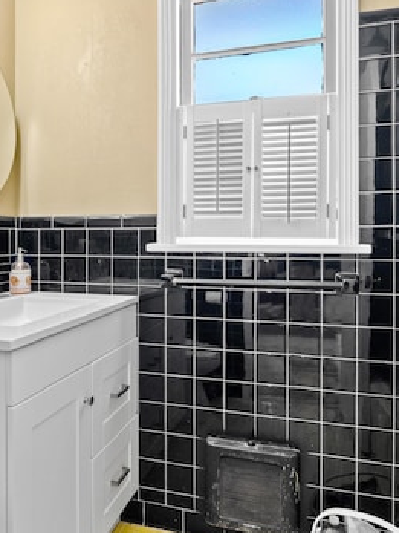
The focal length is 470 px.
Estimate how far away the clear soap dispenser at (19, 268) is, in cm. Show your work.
Edge pixels: (20, 247), (19, 294)
Physical size: about 19.4 cm
Apparent size = sqrt((20 - 19)^2 + (294 - 247)^2) = 47 px
Distance = focal length * physical size / apparent size = 470 * 19.4 / 47 = 194.0 cm
